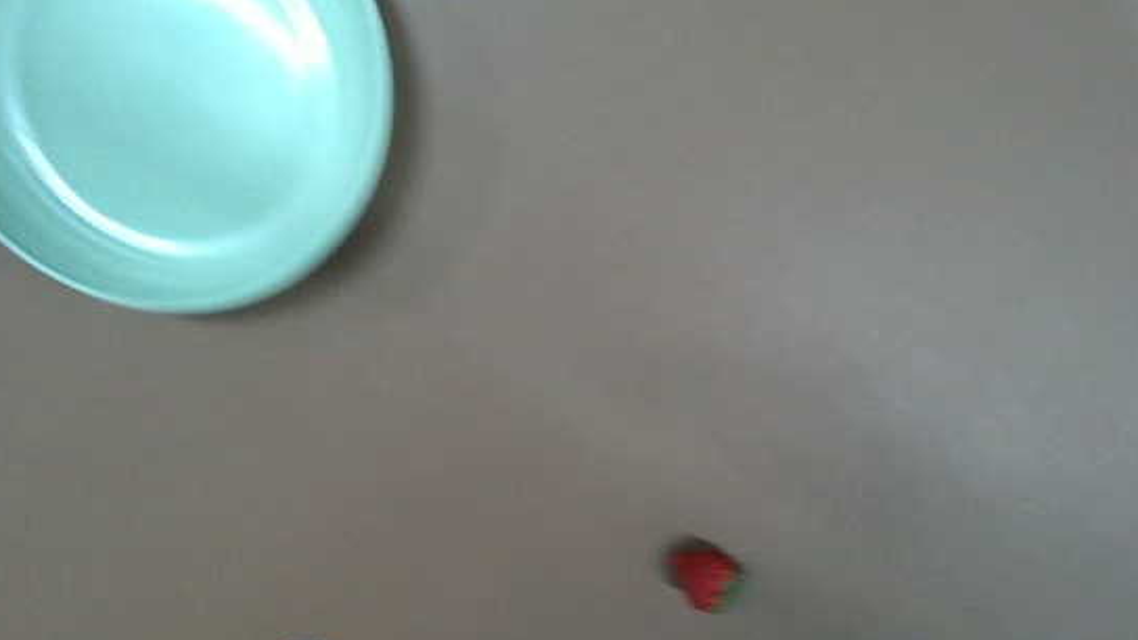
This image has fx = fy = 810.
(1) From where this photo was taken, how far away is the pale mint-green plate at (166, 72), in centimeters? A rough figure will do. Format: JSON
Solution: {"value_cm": 35}
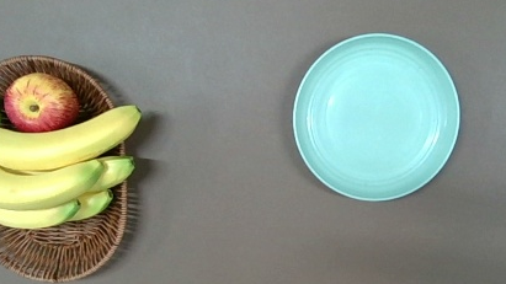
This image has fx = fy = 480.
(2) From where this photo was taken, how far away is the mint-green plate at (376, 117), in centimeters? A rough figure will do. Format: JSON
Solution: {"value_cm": 59}
